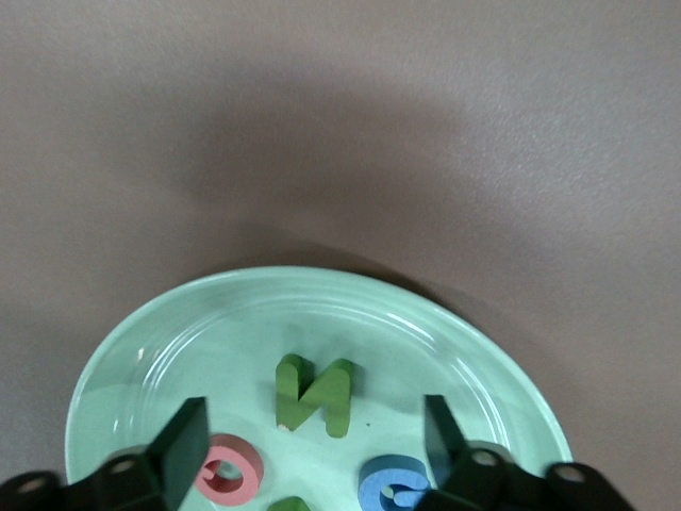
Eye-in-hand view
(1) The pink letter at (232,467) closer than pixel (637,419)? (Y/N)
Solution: N
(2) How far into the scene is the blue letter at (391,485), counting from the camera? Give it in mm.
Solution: The z-distance from the camera to the blue letter at (391,485) is 174 mm.
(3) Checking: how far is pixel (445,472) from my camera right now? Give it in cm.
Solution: The depth of pixel (445,472) is 12 cm.
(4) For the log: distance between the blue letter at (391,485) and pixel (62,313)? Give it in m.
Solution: The estimated distance from pixel (62,313) to the blue letter at (391,485) is 0.16 m.
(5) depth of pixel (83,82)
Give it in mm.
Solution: Pixel (83,82) is at a depth of 149 mm.
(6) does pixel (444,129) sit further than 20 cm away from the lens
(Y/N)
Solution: N
